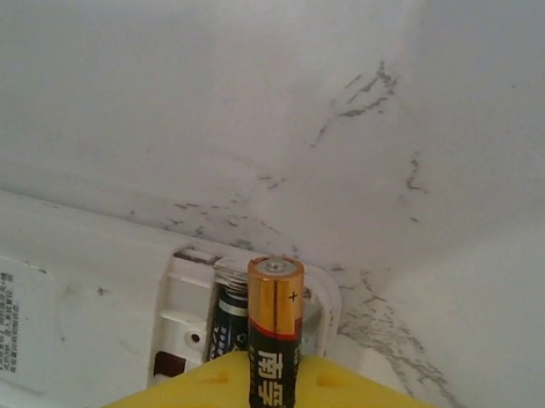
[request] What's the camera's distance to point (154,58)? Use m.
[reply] 0.109 meters
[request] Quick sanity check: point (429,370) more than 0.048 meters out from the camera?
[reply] yes
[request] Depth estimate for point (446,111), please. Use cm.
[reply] 9.0 centimeters
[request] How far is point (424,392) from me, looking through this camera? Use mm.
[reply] 97 millimeters
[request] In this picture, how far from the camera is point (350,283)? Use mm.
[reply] 99 millimeters
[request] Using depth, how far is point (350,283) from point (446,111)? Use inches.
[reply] 1.6 inches
